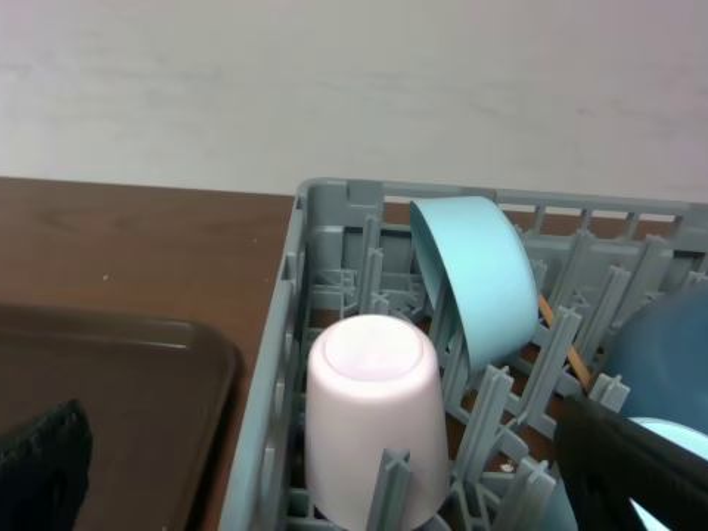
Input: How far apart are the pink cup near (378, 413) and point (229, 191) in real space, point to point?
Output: 47.6 centimetres
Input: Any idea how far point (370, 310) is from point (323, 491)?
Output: 18.6 centimetres
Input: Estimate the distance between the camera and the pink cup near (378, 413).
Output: 19.4 centimetres
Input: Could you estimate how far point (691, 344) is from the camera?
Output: 26.0 centimetres
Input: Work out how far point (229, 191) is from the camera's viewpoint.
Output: 61.0 centimetres
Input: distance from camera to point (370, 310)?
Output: 39.4 centimetres
